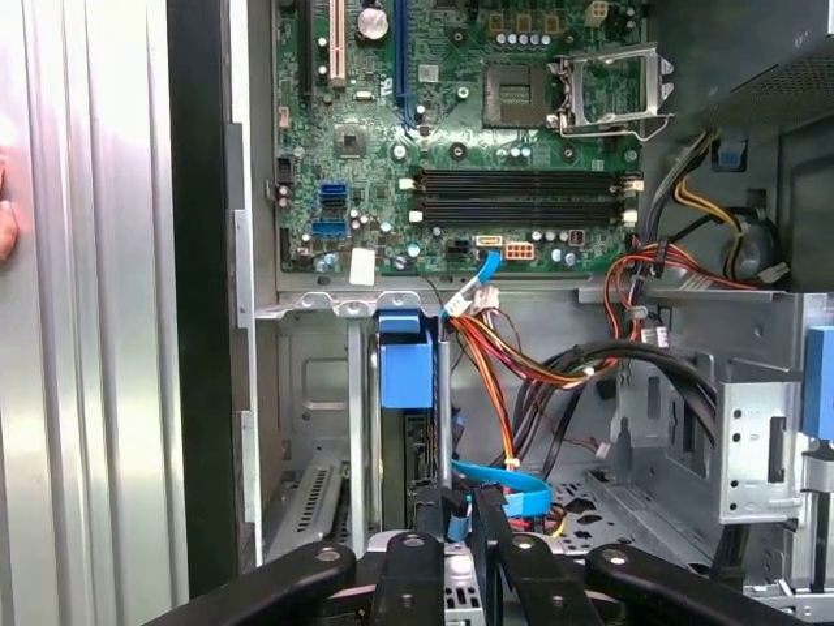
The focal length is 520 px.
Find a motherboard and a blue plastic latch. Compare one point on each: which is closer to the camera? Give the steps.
Motherboard: pixel (424, 155), depth ≈ 34.4 cm
Blue plastic latch: pixel (817, 391), depth ≈ 20.8 cm
Depths: 20.8 < 34.4
Answer: blue plastic latch
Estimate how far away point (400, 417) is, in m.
0.218
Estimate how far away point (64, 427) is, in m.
0.360
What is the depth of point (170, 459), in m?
0.366
